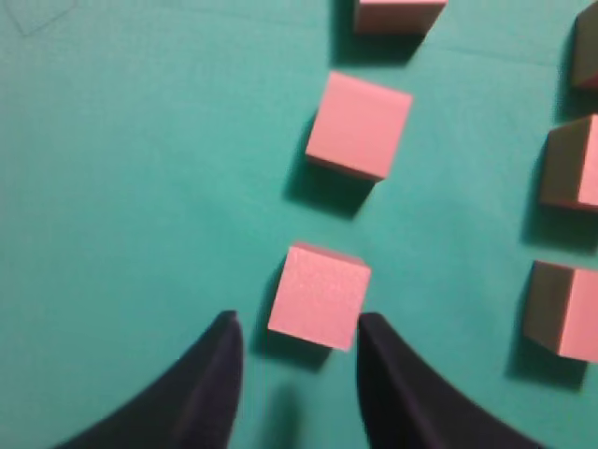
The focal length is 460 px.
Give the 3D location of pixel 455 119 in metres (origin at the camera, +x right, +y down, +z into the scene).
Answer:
(0.062, -0.035, 0.185)

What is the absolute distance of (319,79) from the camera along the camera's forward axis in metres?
0.186

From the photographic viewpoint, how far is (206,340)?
98 millimetres

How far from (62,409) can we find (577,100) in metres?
0.244

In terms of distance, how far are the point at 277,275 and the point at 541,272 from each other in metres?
0.103

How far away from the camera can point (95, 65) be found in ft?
0.620

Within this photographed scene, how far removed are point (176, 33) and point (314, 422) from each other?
0.558ft

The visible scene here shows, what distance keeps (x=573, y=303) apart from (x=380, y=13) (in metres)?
0.122

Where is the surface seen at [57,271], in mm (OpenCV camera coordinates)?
(-100, 26, 189)

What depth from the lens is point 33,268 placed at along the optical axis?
0.189m

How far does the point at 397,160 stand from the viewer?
0.186 metres

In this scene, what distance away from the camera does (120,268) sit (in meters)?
0.189

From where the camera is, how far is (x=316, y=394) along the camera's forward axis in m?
0.191

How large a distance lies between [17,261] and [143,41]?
10.4 cm

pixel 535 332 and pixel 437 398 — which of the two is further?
pixel 535 332

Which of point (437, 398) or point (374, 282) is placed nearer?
point (437, 398)

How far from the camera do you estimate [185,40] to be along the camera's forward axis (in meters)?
0.188

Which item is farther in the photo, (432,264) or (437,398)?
(432,264)

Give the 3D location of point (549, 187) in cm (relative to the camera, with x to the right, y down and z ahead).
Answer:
(9.5, -0.8, 17.7)

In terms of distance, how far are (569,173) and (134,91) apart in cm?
17.0

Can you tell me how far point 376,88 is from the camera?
15.7 cm
